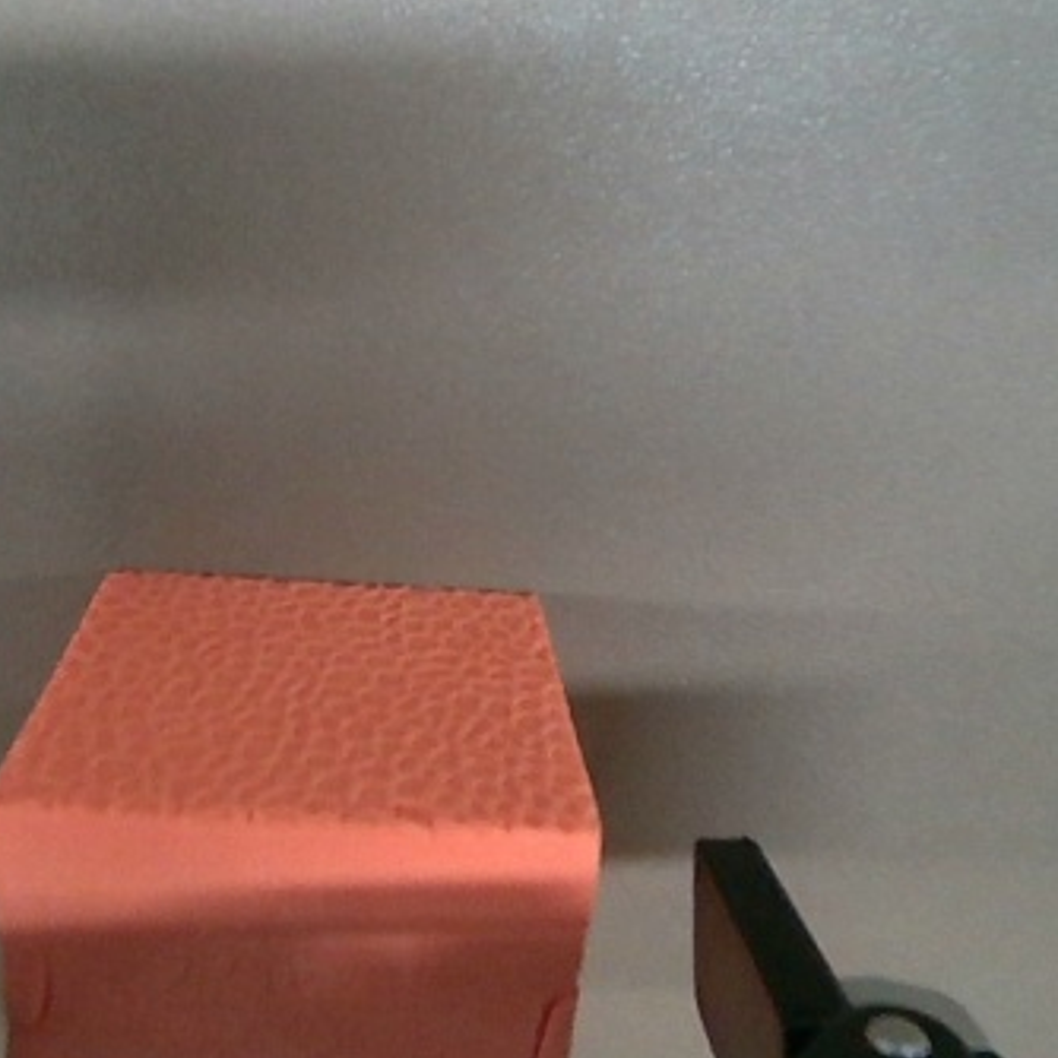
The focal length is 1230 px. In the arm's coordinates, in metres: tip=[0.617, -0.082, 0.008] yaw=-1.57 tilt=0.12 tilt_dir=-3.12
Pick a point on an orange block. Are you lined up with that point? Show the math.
Orange block: pixel (293, 907)
Spot straight below the gripper: (339, 878)
Offset right in the image ≈ -0.002 m
Offset up in the image ≈ 0.022 m, ignoring height (the point only appears below the landing spot because of the viewpoint)
Image right, in the arm's axes = (cos(yaw), sin(yaw)) = (cos(-1.57), sin(-1.57)) = (0.001, -1.000)
Image up, in the arm's axes = (-sin(yaw), cos(yaw)) = (1.000, 0.001)
Move = offset right * image right + offset up * image up = -0.002 * (0.001, -1.000) + 0.022 * (1.000, 0.001) = (0.022, 0.002) m
New position = tip + move = (0.617, -0.082) + (0.022, 0.002) = (0.639, -0.080) m
Length of the move = sqrt(0.022^2 + 0.002^2) = 0.022 m
Lined up (within 0.02 m)? 0.022 >= 0.02, so no
